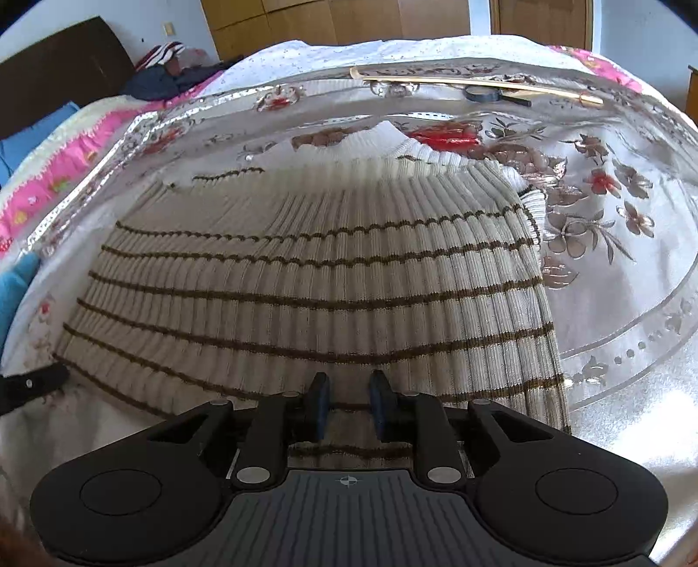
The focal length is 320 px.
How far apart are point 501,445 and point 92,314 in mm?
301

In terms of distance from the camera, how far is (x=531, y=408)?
0.445ft

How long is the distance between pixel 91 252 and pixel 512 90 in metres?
0.66

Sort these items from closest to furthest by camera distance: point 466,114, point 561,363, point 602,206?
point 561,363
point 602,206
point 466,114

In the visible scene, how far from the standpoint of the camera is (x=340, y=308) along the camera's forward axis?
0.563ft

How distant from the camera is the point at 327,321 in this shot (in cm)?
16.9

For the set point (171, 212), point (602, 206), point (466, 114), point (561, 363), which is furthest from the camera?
point (466, 114)

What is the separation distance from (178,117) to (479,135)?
25.10 inches

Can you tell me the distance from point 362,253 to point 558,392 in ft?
0.44

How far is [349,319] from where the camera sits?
0.551ft

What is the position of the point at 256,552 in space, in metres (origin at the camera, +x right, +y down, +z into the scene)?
(-0.014, 0.036, 0.035)

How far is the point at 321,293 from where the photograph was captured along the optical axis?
0.18 m

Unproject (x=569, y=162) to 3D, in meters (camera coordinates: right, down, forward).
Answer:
(0.214, -0.137, 0.243)

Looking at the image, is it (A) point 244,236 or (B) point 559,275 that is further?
(A) point 244,236

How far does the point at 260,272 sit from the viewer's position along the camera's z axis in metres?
0.19

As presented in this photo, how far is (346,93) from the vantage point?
18.77 inches

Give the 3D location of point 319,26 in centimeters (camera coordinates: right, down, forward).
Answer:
(-19.1, -171.7, 147.2)

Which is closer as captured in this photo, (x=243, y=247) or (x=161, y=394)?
(x=161, y=394)

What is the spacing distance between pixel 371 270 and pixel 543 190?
0.18 m

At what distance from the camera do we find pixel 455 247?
182mm

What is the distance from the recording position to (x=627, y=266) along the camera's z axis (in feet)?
0.56

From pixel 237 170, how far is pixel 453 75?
1.501 ft

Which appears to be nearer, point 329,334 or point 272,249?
point 329,334
